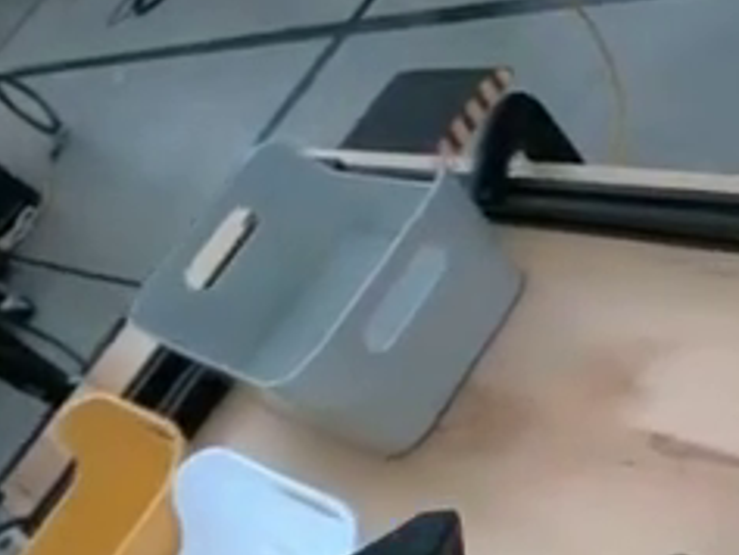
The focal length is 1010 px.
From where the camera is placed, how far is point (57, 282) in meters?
3.67

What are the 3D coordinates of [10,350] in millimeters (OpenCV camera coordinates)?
(-509, 115, 1660)

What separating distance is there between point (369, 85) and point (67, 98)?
96.02 inches

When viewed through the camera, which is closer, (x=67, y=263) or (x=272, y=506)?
(x=272, y=506)

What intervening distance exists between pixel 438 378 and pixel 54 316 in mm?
3139

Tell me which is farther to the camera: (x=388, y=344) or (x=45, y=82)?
(x=45, y=82)

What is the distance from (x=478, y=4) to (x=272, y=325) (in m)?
2.49

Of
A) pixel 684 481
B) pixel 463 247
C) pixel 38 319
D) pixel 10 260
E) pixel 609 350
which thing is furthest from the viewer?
pixel 10 260

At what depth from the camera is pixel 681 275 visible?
463mm

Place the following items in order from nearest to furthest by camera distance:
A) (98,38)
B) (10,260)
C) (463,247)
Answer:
(463,247), (10,260), (98,38)

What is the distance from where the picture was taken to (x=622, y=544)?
0.39 metres

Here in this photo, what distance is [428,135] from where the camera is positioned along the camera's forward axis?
2641mm

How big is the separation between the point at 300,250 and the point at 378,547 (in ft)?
1.91

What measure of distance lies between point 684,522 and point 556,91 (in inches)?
83.38

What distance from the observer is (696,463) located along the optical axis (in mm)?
389

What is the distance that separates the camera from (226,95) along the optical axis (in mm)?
3827

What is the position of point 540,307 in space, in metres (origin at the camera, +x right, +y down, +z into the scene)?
(0.088, 0.015, 0.519)

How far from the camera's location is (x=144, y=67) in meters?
4.68

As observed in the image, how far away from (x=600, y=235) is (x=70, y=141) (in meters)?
4.36

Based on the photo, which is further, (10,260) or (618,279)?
(10,260)

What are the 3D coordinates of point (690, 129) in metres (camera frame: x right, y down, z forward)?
(0.637, -0.301, 1.984)

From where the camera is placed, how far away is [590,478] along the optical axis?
0.42 m

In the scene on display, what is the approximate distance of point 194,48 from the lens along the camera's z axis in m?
4.40
